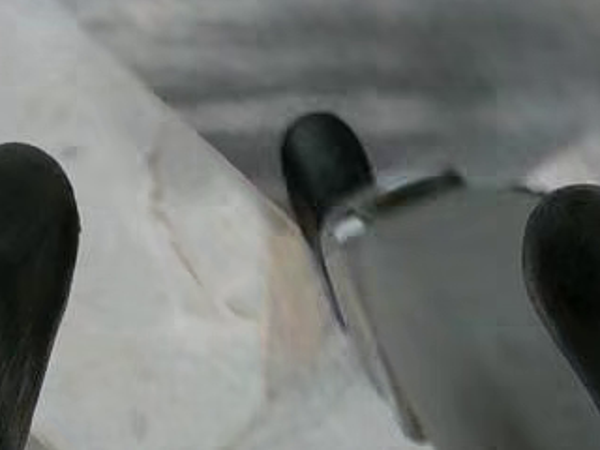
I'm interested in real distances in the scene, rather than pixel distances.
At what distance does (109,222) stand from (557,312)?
0.55 m

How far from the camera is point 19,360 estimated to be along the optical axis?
7.8 cm

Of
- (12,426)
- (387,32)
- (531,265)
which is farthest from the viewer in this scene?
(387,32)

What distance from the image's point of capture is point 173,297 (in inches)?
24.50

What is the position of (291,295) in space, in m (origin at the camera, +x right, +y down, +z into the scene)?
(-0.008, 0.057, 0.626)

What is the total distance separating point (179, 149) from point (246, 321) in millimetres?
151

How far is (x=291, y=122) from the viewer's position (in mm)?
609

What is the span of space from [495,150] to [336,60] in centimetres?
14.7

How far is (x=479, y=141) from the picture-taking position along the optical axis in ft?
2.02

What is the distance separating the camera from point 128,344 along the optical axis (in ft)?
2.05

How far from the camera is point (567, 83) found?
0.61 meters

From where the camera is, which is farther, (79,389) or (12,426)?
(79,389)

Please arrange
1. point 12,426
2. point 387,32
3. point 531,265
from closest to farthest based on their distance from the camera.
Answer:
point 12,426 → point 531,265 → point 387,32

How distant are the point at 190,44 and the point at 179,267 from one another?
18.1 centimetres

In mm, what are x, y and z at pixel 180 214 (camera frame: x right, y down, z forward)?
(-97, -8, 616)

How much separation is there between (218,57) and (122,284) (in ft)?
0.66

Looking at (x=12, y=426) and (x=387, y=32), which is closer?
(x=12, y=426)

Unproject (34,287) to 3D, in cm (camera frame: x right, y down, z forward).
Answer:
(-2.9, 0.7, 8.2)

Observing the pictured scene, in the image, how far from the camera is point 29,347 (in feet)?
0.27

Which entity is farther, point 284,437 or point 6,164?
point 284,437

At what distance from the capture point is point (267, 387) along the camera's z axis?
63.6cm

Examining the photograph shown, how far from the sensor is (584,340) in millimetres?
96

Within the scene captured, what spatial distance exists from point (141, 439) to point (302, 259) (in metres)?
0.20
